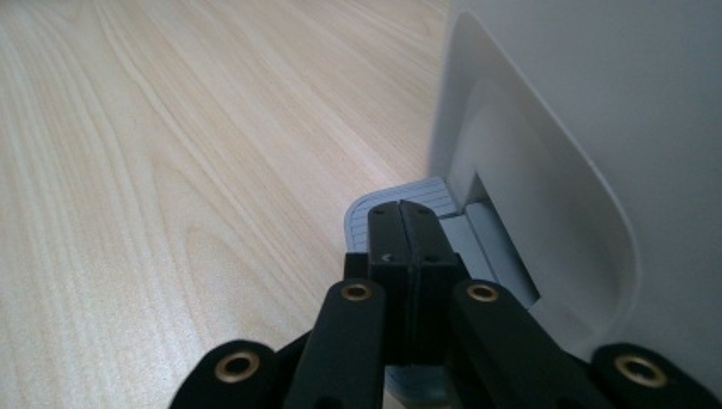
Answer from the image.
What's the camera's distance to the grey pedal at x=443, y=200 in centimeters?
roughly 10.7 centimeters
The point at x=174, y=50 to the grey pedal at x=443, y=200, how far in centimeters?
roughly 17.9 centimeters
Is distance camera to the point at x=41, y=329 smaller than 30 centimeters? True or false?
true
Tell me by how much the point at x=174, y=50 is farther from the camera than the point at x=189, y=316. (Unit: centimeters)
roughly 9.0 centimeters
